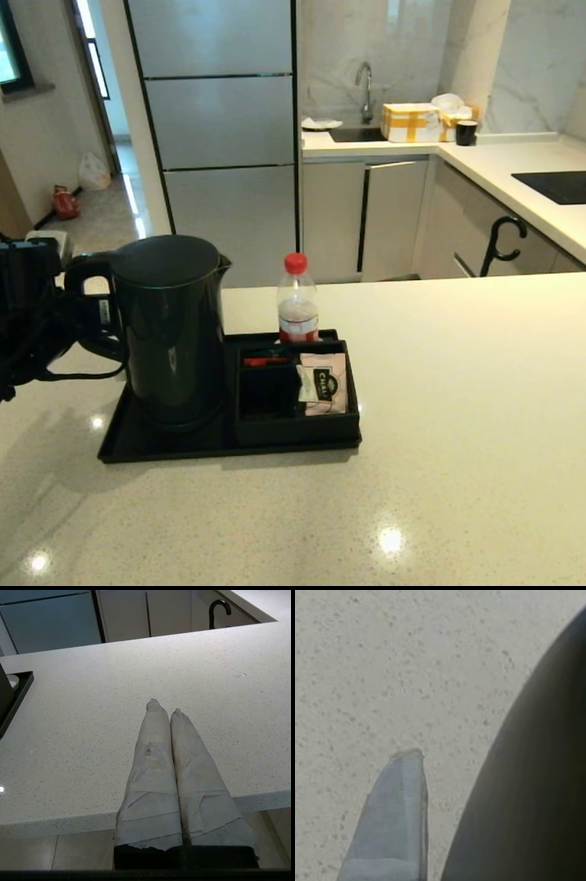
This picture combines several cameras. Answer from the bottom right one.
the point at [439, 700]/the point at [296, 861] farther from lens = the point at [439, 700]
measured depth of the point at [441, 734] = 35.9cm
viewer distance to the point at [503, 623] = 41.5cm
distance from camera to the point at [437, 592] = 43.7cm
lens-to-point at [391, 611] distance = 42.8cm
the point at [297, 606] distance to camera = 43.6cm
